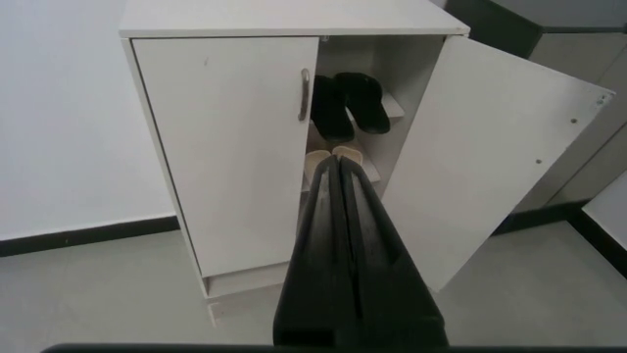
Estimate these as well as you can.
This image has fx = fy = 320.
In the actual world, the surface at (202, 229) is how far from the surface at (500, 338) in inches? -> 41 in
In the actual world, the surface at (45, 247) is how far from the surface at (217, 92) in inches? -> 40 in
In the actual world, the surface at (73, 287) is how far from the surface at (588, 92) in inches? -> 55 in
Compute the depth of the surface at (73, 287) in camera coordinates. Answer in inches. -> 41 in
